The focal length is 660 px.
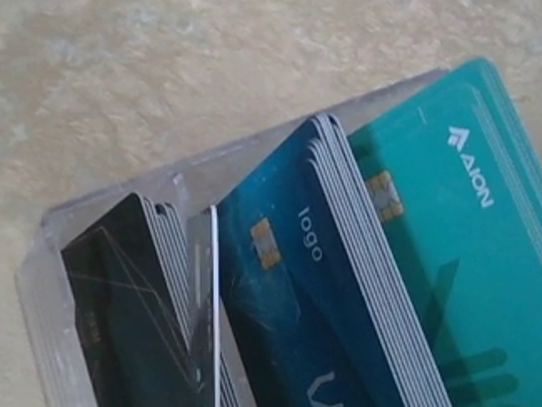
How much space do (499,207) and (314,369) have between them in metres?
0.05

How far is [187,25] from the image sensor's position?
0.22 m

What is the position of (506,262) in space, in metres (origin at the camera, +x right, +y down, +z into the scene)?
(0.048, 0.012, 0.137)

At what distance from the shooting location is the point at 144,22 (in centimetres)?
22.3

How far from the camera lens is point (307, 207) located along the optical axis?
0.458 ft

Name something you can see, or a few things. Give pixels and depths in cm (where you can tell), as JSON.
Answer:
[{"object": "clear tray", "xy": [44, 339]}, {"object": "credit cards", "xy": [387, 322], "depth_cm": 12.8}, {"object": "thin card", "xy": [214, 339]}]

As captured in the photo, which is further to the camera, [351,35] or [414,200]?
[351,35]

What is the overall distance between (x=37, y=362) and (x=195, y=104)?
0.10 m

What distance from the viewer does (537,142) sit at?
22.5cm

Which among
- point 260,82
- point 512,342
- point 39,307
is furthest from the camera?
point 260,82

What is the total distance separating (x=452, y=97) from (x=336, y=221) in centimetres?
3.8

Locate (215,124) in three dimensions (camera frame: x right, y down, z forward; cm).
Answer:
(-1.8, -2.5, 21.4)

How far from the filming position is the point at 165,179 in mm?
152

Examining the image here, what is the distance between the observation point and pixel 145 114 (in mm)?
212

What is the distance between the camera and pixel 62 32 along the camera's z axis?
21.8 centimetres

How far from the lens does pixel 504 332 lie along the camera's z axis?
0.14 m

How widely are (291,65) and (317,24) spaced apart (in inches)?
0.74

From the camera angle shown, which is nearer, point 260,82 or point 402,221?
point 402,221
